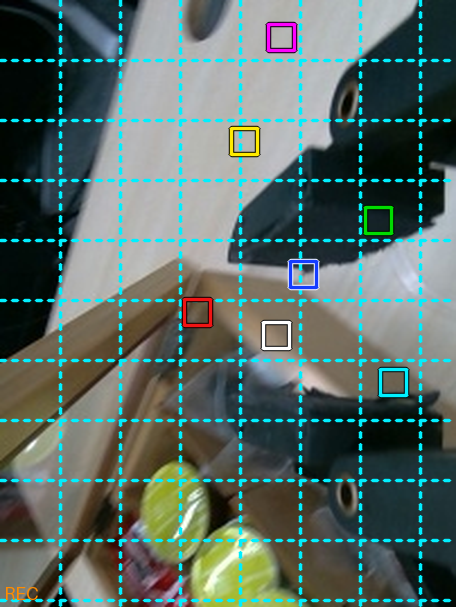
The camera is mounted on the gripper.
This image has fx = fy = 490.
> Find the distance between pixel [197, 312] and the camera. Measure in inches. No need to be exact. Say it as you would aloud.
ten inches
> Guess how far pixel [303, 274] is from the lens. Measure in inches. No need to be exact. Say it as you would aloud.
twelve inches
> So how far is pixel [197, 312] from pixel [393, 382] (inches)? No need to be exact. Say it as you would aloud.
four inches
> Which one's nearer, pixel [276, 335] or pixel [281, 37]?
pixel [276, 335]
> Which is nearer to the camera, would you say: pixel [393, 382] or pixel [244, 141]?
pixel [393, 382]
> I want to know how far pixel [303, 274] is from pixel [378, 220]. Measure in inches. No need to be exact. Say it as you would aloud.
nine inches
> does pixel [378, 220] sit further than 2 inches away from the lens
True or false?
true
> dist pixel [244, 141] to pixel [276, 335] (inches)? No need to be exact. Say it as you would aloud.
seven inches
